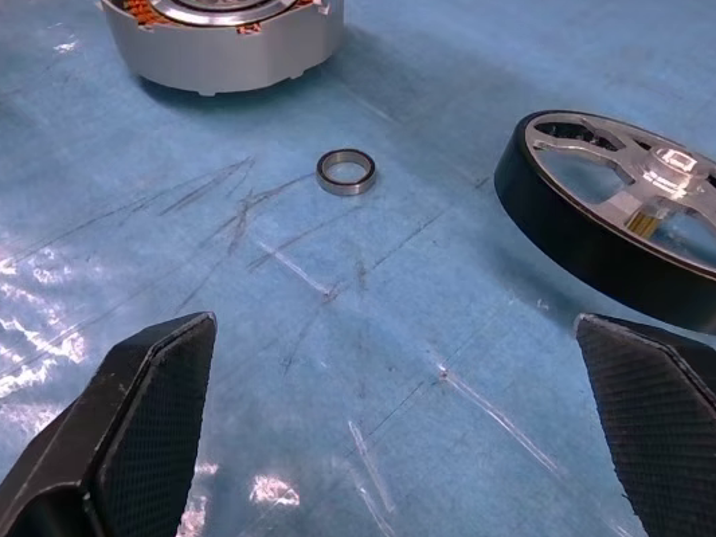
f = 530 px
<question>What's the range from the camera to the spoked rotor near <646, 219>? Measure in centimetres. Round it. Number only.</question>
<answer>15</answer>
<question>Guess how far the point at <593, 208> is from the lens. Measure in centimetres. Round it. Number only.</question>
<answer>14</answer>
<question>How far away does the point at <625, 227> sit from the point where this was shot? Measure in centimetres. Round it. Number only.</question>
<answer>14</answer>
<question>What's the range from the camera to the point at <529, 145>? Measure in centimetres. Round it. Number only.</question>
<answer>16</answer>
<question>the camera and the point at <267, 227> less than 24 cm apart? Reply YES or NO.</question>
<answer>YES</answer>
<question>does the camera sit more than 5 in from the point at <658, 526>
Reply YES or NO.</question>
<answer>NO</answer>
